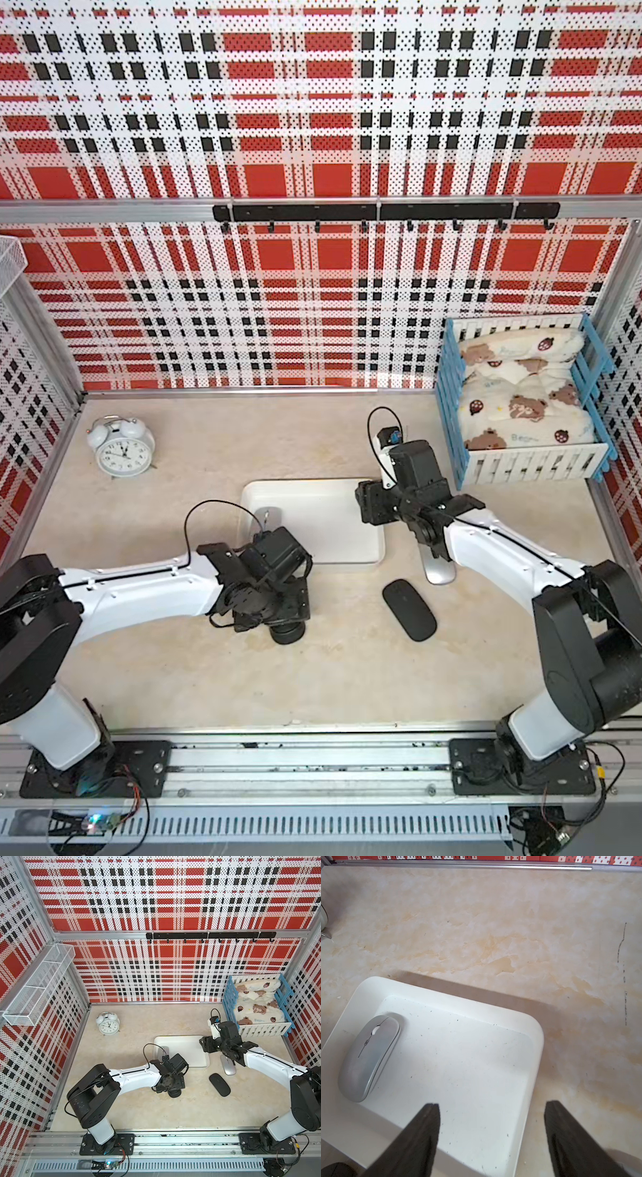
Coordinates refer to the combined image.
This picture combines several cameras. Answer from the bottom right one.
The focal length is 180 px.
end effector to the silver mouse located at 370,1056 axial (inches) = 5.0
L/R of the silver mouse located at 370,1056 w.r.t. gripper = left
